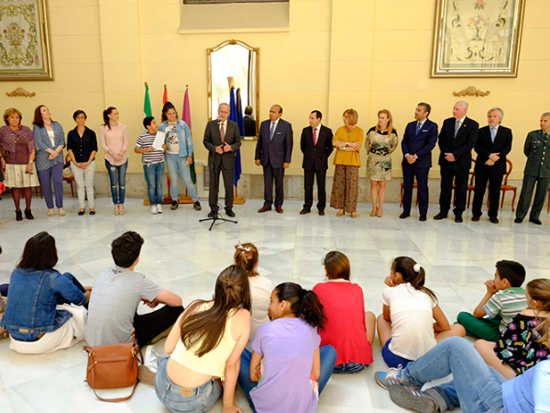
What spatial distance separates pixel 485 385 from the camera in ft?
6.70

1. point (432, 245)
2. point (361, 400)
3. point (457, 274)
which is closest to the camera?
point (361, 400)

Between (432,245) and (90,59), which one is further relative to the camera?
(90,59)

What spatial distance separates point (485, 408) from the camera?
201cm

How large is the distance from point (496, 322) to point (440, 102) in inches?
212

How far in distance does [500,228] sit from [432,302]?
13.8ft

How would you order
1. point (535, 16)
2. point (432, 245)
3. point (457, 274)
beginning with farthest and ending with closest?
point (535, 16)
point (432, 245)
point (457, 274)

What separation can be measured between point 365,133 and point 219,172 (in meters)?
2.72

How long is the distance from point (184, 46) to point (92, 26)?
5.51 ft

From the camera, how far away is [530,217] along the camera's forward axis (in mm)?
6679

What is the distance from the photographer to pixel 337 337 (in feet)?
8.56

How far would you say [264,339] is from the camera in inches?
82.3

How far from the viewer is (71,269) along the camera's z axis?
4.33m

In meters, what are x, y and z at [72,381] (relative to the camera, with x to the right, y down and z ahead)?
(-1.17, 1.01, 2.54)

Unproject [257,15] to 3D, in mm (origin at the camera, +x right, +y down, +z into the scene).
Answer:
(-314, -3314, 7756)

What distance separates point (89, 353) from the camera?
240cm

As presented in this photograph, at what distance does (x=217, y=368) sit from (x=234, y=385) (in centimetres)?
15

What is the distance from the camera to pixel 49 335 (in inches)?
109

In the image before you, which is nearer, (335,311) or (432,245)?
(335,311)

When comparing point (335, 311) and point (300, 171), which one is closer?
point (335, 311)

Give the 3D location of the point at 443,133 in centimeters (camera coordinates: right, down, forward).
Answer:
(247, -107, 671)

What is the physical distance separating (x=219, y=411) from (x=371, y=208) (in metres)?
5.68

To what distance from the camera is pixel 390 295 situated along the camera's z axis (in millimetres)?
2714
